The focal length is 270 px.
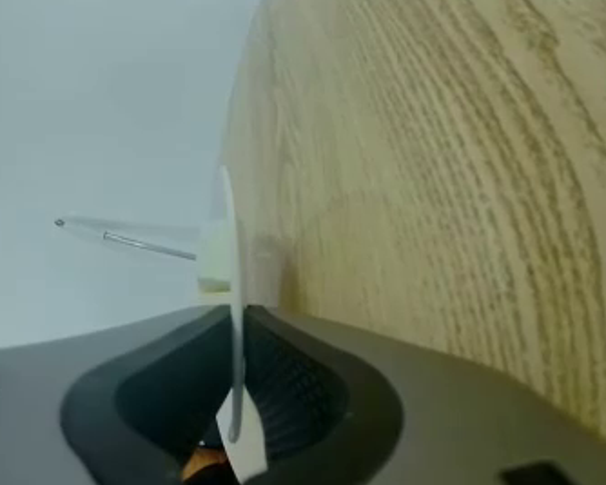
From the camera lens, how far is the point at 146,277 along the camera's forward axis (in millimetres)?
834

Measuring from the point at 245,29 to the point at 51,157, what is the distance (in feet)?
2.424

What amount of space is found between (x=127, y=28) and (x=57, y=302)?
3.072ft

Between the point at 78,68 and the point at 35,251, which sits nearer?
the point at 78,68

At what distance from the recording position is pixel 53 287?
27.88 inches

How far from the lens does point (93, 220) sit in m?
0.700

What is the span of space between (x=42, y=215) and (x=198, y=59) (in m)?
0.703

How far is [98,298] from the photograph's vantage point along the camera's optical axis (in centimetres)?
78.8

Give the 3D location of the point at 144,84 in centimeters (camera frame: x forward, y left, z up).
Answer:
(62.7, 46.0, 45.0)

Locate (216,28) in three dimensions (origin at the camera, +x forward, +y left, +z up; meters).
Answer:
(0.653, 0.250, 0.655)

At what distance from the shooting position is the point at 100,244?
28.88 inches

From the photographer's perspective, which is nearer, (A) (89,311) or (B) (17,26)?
(B) (17,26)

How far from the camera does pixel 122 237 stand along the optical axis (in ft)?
2.479

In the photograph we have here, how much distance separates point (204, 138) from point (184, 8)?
1.407 feet

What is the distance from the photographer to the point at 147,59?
1.977ft

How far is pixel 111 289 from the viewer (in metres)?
0.797

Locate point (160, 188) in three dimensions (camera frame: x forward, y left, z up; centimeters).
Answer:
(76.0, 43.5, 15.5)

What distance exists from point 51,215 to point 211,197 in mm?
520

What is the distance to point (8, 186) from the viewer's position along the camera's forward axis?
541mm

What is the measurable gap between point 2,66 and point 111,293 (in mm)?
820
